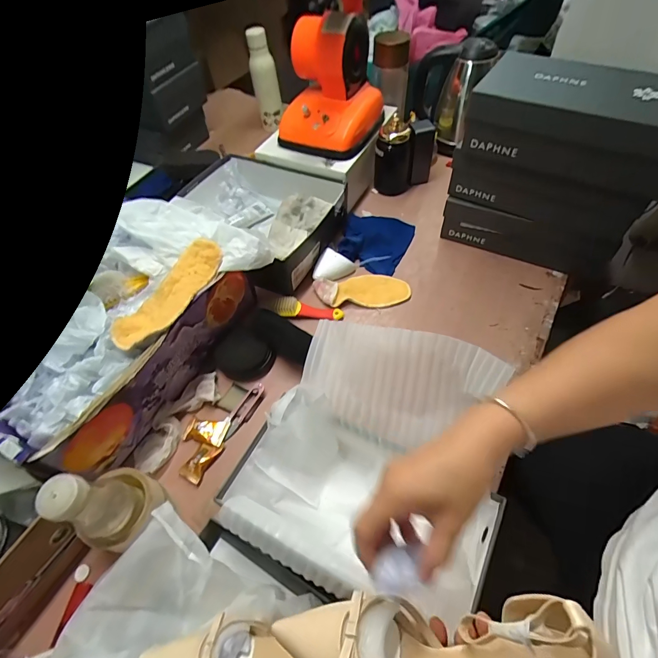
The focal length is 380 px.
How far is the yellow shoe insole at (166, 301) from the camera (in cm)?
55.2
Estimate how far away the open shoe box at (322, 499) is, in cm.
45.0
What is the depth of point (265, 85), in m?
0.974
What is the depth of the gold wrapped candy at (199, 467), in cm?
56.2
